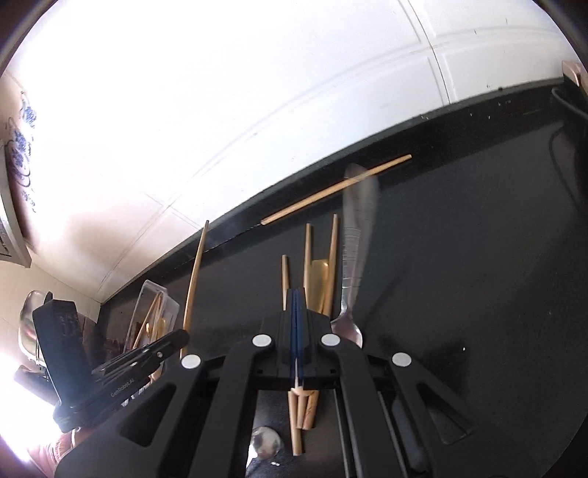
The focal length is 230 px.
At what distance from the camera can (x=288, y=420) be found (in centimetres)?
19.8

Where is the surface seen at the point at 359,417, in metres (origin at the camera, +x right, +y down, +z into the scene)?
(0.018, 0.047, 0.046)

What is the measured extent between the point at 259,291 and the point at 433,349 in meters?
0.244

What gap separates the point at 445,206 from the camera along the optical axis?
7.88 inches

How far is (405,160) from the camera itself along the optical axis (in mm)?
256

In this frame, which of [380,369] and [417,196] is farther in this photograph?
[417,196]

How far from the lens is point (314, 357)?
73mm

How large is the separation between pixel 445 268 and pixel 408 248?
0.046 metres

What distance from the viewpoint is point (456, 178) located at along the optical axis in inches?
7.94

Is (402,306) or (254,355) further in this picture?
(402,306)

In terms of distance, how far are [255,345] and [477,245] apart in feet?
0.682

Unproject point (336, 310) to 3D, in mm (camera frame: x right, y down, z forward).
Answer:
(46, 72, 233)

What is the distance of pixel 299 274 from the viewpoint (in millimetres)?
289

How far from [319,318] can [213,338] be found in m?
0.307

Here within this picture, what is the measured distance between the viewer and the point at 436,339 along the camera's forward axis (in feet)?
0.496

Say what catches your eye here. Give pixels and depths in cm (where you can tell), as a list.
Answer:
- spoon (349, 316): 21.6 cm
- metal pot (29, 324)

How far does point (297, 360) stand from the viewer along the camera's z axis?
0.243 ft

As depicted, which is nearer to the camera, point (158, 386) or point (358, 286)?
point (158, 386)
